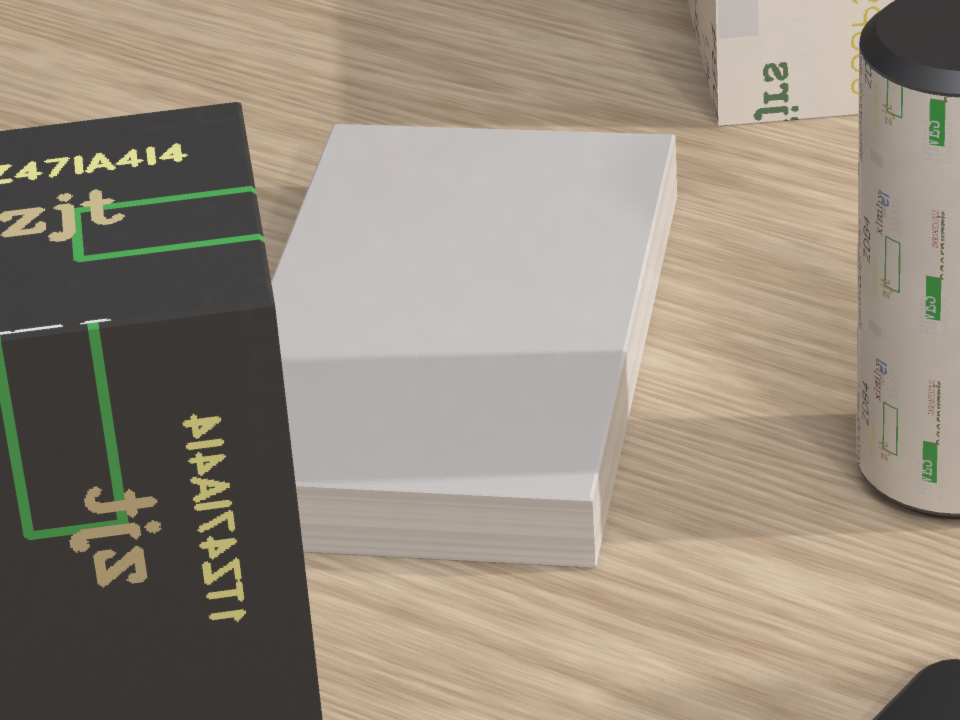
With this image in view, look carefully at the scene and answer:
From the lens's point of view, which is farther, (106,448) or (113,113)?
(113,113)

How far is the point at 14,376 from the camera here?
0.54 metres

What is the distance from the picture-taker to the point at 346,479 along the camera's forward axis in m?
0.84

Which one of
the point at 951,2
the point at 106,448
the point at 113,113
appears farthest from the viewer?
the point at 113,113

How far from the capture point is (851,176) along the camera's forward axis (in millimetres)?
994

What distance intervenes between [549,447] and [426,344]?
0.06 metres

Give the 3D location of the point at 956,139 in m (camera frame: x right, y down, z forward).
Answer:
(0.115, -0.053, 0.780)

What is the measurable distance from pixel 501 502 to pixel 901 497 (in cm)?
10.6

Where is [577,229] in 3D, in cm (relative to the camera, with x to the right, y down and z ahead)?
(2.8, -3.8, 93.4)

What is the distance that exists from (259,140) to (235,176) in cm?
46.4

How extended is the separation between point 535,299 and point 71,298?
0.37 meters

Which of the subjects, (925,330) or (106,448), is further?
(925,330)

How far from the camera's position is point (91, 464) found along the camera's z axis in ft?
1.80

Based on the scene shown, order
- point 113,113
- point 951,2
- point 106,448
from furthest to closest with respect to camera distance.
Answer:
1. point 113,113
2. point 951,2
3. point 106,448

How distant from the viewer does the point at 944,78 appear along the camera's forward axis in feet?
2.54

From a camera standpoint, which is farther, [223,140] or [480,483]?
[480,483]

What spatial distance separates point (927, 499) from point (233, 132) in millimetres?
313

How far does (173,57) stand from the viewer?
1.08 meters

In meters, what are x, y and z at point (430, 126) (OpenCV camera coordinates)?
(-0.016, -0.075, 1.035)

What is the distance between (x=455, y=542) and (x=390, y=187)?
0.15m

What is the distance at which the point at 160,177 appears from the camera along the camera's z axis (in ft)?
1.88

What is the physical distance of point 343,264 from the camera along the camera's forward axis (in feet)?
3.04

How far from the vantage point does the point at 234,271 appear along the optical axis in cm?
54.6
